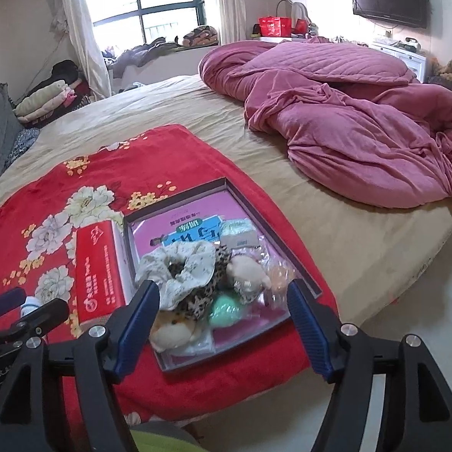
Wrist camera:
Question: What width must the gripper clear to close on the green ball? Round it. Reply in plain English.
Answer: Looks like 0.04 m.

